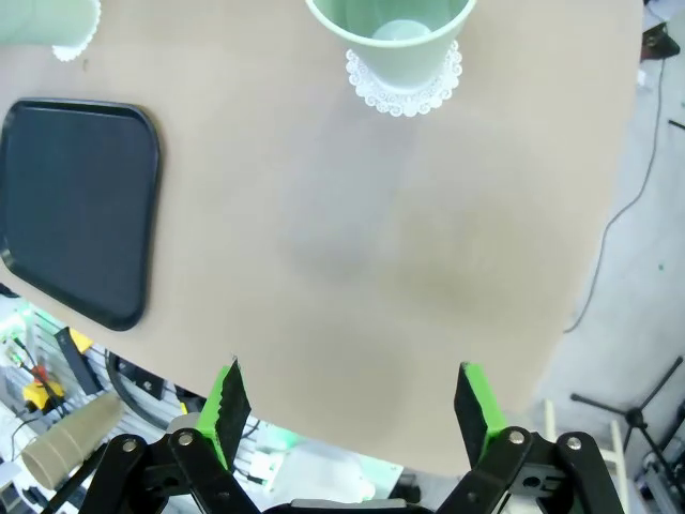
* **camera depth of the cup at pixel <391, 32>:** 29cm.
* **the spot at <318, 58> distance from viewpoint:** 31cm.
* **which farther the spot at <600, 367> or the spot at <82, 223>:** The spot at <600, 367>.
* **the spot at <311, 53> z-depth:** 31cm.
